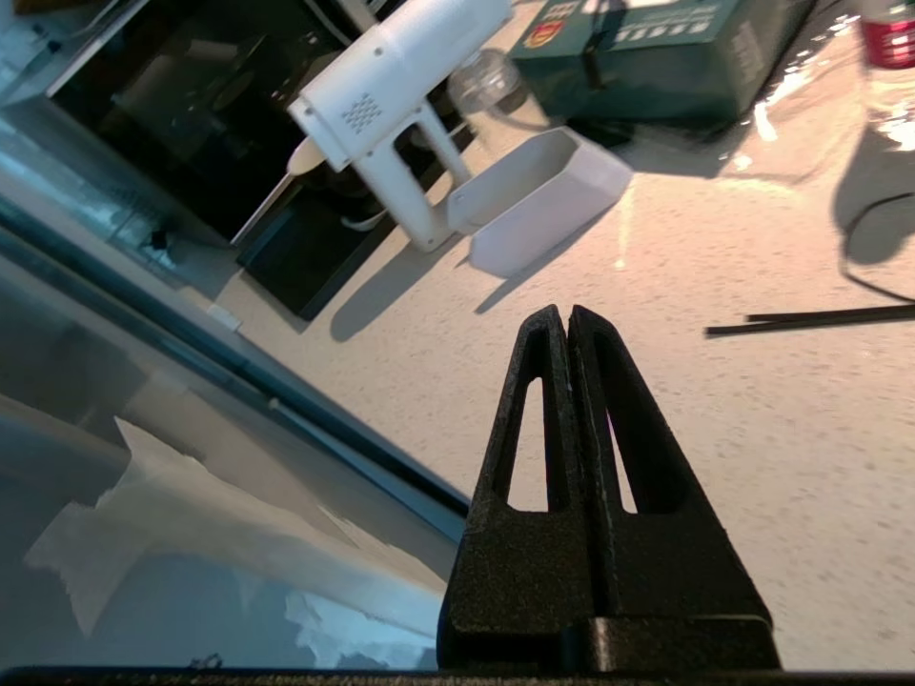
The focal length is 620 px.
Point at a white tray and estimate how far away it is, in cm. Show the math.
Location: (539, 194)
Edge pixels: (471, 242), (604, 150)
Size in pixels = √((604 − 471)² + (242 − 150)²) = 162 px
True size ≈ 14.1 cm
Distance = focal length × true size ÷ size in pixels = 620 × 14.1 ÷ 162 = 54.0 cm
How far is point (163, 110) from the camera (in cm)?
76.5
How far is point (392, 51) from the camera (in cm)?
53.0
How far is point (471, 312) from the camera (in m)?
0.552
